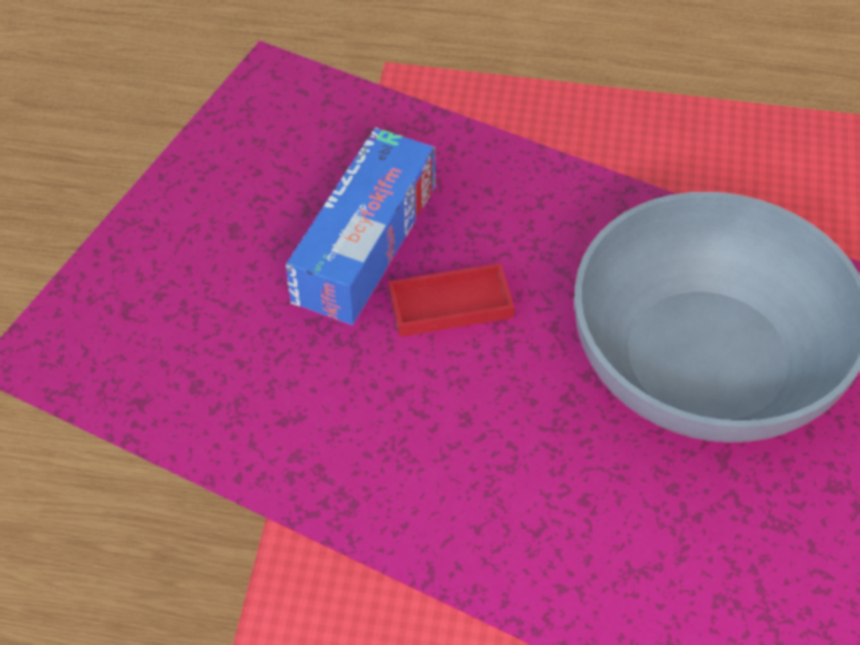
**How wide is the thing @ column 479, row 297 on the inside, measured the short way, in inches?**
1.2

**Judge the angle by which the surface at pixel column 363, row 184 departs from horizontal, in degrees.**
0

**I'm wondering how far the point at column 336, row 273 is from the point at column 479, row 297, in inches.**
3.8

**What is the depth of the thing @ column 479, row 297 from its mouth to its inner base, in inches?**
0.3

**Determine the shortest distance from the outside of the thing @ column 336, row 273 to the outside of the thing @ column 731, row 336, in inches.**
4.9

